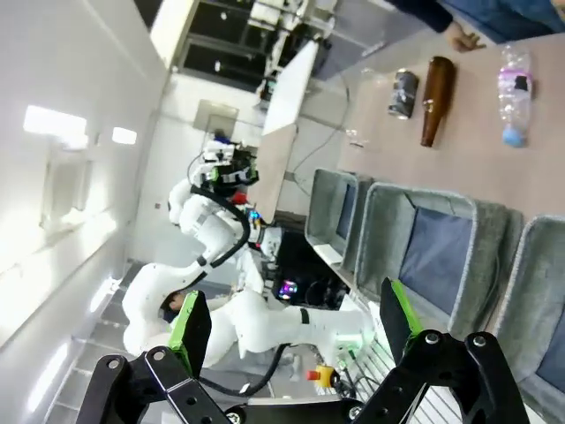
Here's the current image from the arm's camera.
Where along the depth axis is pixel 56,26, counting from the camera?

Approx. 1.68 m

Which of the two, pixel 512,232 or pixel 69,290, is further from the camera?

Pixel 69,290

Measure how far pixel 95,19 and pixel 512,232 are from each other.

Approx. 3.39 m

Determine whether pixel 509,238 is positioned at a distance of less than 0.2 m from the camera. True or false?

False

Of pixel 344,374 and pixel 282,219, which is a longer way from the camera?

Pixel 282,219

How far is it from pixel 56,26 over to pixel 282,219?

Approx. 2.33 m

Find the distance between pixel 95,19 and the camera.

Approx. 2.25 m

